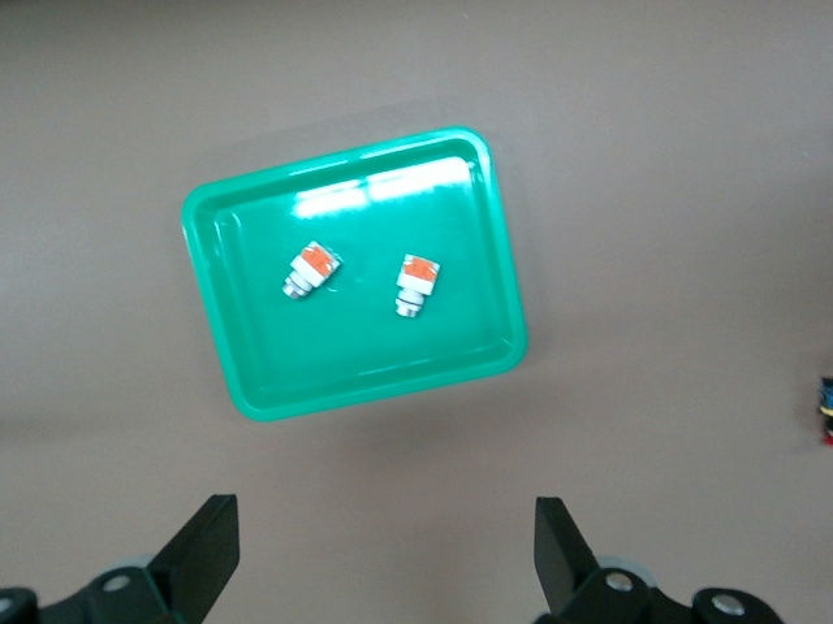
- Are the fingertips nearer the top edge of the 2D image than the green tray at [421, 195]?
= no
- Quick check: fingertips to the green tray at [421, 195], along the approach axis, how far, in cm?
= 39.8
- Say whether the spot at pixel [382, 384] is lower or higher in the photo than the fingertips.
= higher
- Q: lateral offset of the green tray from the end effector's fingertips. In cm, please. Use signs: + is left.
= -1.0
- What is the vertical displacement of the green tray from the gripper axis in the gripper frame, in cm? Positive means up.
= +16.0
